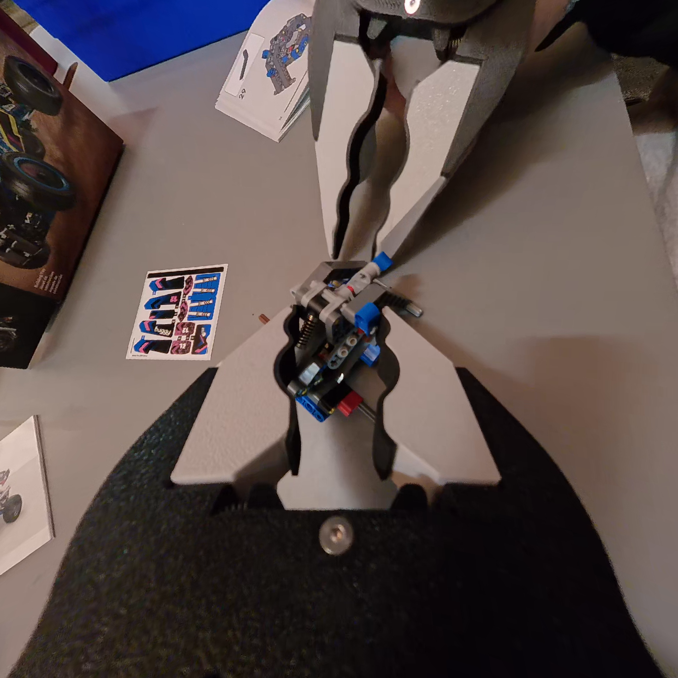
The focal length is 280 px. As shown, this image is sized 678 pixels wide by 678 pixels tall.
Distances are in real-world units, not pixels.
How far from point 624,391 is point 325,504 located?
0.536 feet

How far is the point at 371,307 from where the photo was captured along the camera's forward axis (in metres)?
0.125

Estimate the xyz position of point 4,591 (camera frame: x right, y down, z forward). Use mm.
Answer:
(-246, 186, 209)

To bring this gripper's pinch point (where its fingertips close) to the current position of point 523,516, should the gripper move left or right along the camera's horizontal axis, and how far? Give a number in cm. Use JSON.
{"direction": "right", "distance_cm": 3.7}

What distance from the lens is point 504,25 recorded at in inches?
4.34

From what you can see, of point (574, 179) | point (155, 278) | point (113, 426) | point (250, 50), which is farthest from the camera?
point (250, 50)

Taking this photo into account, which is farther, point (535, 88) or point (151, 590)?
point (535, 88)

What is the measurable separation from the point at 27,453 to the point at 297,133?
0.353 m

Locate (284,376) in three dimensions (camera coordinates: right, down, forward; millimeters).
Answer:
(-19, 13, 101)

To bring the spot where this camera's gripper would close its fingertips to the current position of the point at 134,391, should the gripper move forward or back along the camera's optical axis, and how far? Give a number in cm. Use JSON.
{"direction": "forward", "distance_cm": 7.2}

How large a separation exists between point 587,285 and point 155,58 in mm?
500

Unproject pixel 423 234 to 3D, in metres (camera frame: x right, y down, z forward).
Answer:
(0.056, -0.069, 0.189)

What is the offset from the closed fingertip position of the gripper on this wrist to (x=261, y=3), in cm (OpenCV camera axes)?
(-7.7, -32.2, 13.3)

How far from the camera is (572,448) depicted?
13.7 cm

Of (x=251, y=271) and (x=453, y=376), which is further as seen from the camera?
(x=251, y=271)

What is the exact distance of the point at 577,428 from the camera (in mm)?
139

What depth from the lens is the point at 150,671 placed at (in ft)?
0.120

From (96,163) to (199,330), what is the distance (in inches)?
9.18

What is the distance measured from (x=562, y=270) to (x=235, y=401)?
7.16 inches

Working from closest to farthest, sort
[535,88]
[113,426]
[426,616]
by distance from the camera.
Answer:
[426,616], [535,88], [113,426]

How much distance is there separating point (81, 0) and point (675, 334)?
559mm

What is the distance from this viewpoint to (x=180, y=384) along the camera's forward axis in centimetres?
21.4

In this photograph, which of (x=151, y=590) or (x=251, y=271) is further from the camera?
(x=251, y=271)

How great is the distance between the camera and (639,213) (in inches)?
6.09

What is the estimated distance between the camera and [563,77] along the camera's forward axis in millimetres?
188

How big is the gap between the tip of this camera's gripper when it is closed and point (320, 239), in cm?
8.5

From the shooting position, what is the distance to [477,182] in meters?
0.187
